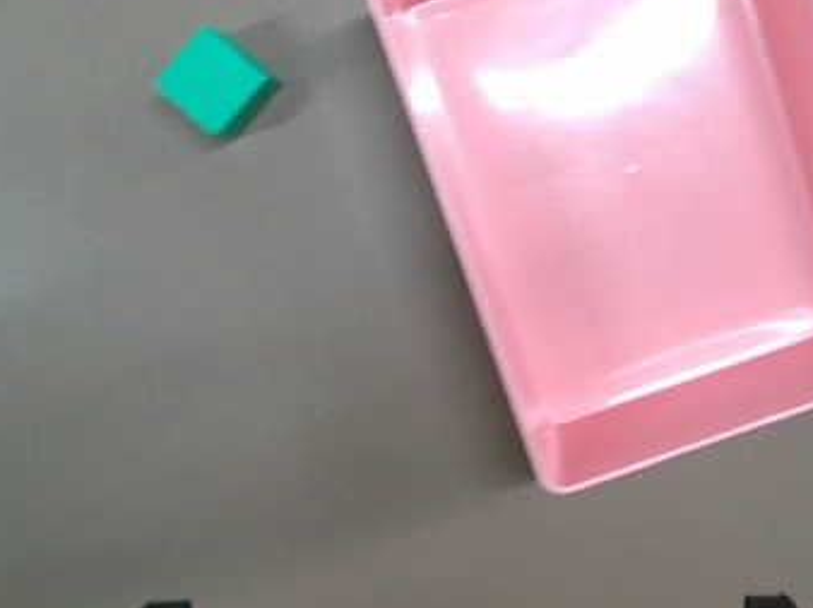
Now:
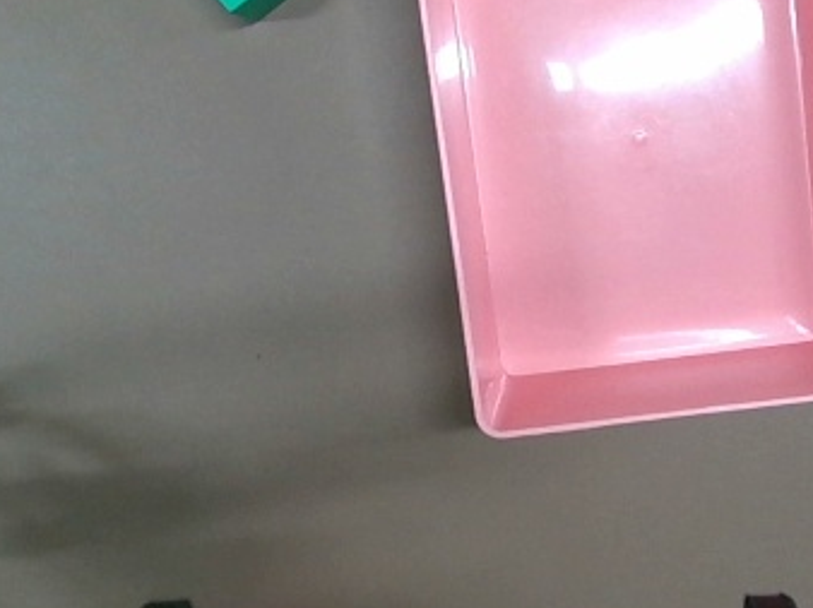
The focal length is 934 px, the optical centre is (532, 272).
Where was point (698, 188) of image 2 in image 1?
[699, 207]
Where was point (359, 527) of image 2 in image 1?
[439, 603]
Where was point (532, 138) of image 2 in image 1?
[530, 192]
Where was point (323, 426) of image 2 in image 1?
[384, 513]
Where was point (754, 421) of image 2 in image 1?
[798, 418]
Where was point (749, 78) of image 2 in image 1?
[725, 91]
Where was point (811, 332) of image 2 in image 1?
out of view
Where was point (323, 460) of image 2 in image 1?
[391, 546]
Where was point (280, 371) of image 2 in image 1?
[331, 469]
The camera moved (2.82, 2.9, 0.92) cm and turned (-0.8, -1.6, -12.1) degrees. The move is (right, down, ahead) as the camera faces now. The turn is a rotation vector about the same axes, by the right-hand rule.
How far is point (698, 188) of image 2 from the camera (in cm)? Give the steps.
Match in image 1: (699, 207)
Lens distortion: small
Without the rotation = (699, 207) rotated by (0.8, 1.6, 12.1) degrees = (737, 233)
Disparity in y = 233 - 188 = 45 px
Pixels from centre = 233 - 272 = -39 px
Depth = (focal length · move down - pixels from centre · move ahead) / disparity = (934 · 2.9 - (-39) · 0.92) / 45 = (2708.6 - (-35.88)) / 45 = 2744.48 / 45 = 61.0 cm
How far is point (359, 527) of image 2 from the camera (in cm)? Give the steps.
Match in image 1: (439, 603)
Lens distortion: small
Without the rotation = (439, 603) rotated by (0.8, 1.6, 12.1) degrees = (400, 564)
Disparity in x = 400 - 359 = 41 px
Pixels from centre = 400 - 532 = -132 px
Depth = (focal length · move right - pixels from centre · move ahead) / disparity = (934 · 2.82 - (-132) · 0.92) / 41 = (2633.88 - (-121.44)) / 41 = 2755.32 / 41 = 67.2 cm
